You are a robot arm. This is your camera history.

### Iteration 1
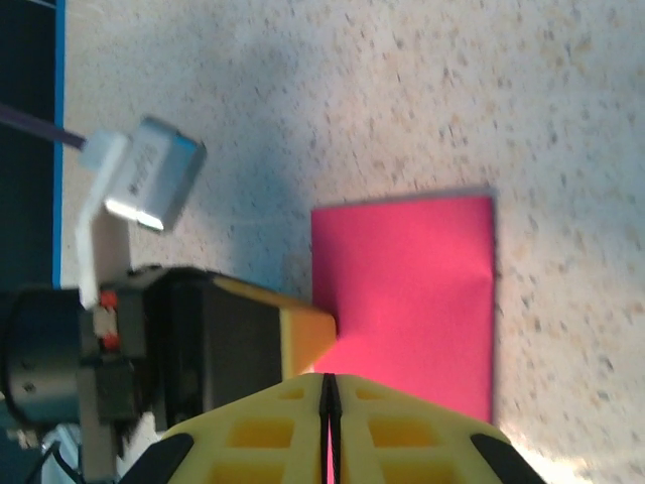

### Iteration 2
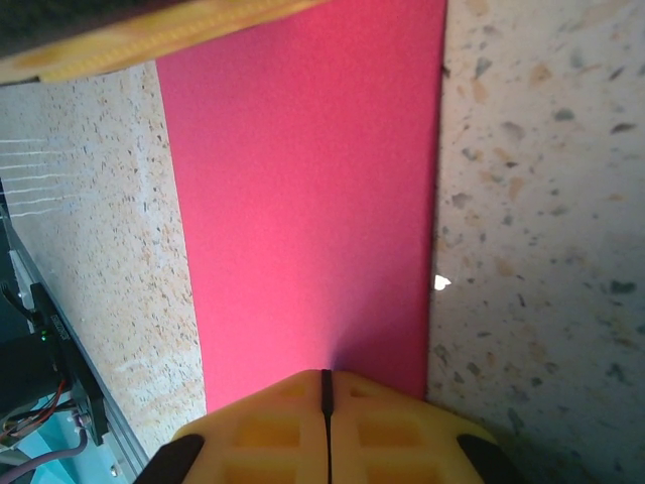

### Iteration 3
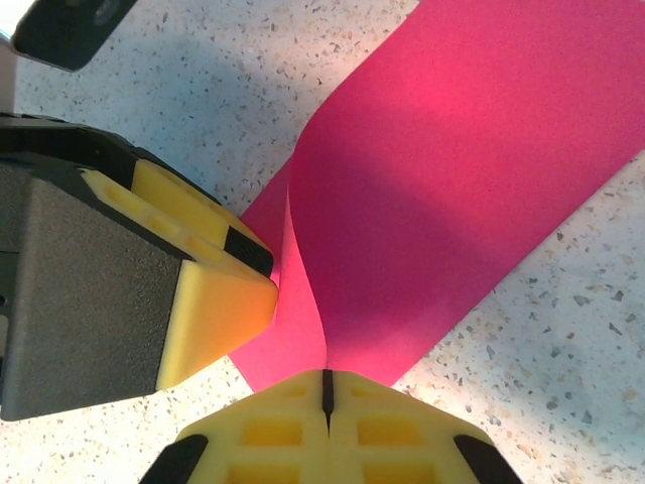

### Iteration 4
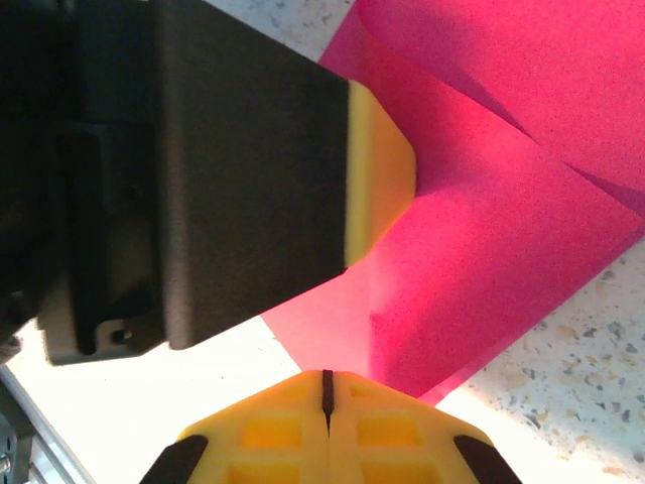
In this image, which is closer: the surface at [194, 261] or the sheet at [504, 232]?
The surface at [194, 261] sits closer.
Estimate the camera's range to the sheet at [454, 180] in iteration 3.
Estimated at 14.0 cm.
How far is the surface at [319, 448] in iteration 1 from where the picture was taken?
Depth: 6.2 cm.
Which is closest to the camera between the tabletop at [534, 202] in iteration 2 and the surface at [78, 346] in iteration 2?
Should be the tabletop at [534, 202] in iteration 2.
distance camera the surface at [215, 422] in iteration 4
Roughly 6.7 cm.
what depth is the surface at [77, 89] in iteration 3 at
I'd estimate 23.6 cm.
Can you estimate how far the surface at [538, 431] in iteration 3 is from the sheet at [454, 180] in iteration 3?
That's roughly 8.7 cm.
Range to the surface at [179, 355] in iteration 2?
About 16.8 cm.
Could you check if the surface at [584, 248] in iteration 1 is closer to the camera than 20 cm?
yes
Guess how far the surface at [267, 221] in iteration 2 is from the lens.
9.6 cm.
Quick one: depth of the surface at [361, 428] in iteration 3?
It's 7.0 cm away.
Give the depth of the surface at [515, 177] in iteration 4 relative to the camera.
Depth: 9.5 cm.
